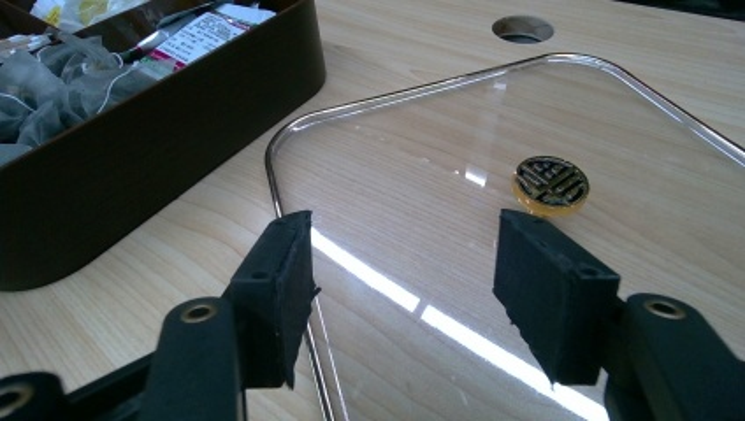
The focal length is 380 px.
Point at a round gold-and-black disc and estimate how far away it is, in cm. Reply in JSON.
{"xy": [549, 181], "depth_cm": 17.4}
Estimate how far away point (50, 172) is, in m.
0.16
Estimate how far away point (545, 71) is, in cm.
27.9
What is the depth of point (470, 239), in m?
0.19
